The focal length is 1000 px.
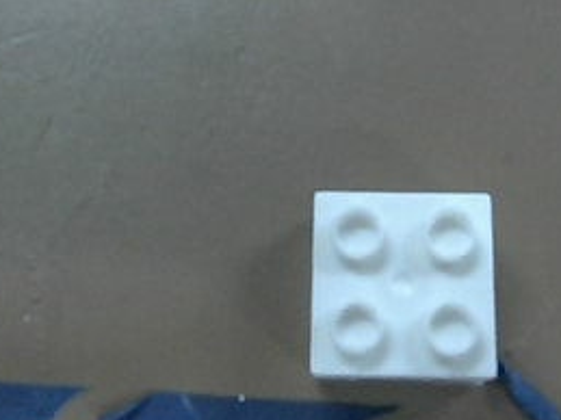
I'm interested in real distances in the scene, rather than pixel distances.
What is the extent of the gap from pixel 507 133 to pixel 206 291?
0.07 meters

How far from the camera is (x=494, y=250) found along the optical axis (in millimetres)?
197

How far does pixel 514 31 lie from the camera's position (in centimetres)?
20.5

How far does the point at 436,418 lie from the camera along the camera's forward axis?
0.19 meters

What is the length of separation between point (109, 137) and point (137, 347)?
0.04 meters

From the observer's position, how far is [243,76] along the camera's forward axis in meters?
0.20

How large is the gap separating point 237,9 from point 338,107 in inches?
1.19

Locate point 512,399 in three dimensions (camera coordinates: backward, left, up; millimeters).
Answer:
(-192, -44, -35)

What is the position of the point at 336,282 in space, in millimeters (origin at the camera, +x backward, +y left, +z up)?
(-175, -10, -12)

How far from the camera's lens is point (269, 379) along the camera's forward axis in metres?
0.19

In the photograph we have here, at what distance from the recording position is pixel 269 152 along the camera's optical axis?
20.2 centimetres

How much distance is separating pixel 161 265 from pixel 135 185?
17mm

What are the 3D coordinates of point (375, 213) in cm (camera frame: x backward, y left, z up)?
(-17.5, -1.7, -0.1)

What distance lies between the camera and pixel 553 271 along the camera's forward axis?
196 mm

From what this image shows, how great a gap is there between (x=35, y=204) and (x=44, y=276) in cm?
1.4

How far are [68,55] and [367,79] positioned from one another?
0.06 meters

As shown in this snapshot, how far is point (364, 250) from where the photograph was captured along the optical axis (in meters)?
0.17

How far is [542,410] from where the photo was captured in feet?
0.63
